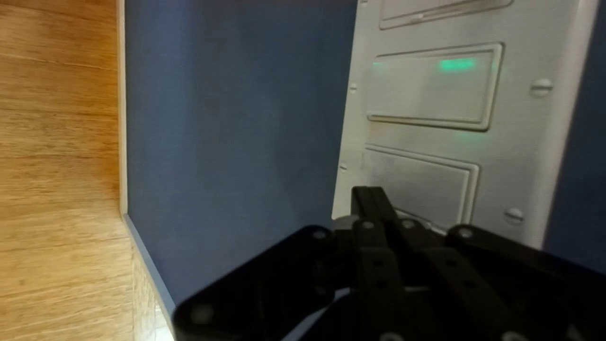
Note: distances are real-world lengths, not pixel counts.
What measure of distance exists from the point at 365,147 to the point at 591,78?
98mm

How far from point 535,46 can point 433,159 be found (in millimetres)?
55

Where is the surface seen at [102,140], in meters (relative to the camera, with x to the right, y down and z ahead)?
(-0.629, -0.100, 1.074)

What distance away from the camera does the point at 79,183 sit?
1.066 metres

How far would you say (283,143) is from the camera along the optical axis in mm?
277

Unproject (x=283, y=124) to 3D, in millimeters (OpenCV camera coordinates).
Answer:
(-18, -39, 276)

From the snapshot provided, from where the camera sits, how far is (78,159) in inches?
41.41

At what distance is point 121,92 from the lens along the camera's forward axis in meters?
1.054

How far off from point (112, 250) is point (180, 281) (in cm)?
73.2

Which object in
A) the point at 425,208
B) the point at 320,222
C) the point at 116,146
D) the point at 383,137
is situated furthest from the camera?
the point at 116,146

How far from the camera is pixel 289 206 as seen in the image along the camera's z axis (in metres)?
0.273

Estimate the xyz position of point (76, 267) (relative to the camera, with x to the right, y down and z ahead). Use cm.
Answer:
(-73.0, 30.1, 110.8)

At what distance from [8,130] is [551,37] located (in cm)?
121.9

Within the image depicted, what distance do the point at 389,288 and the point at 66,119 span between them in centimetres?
118.7

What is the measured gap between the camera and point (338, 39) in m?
0.217

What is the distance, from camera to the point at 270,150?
296 millimetres

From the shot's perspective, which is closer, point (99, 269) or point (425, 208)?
point (425, 208)

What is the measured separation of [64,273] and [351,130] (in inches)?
48.69

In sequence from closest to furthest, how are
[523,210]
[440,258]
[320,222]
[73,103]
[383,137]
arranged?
[440,258] < [523,210] < [383,137] < [320,222] < [73,103]

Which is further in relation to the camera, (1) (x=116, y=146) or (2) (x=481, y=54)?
(1) (x=116, y=146)

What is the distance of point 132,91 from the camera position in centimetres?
91.9

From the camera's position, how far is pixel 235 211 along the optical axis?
36.5 centimetres

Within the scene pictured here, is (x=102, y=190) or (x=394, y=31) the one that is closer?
(x=394, y=31)
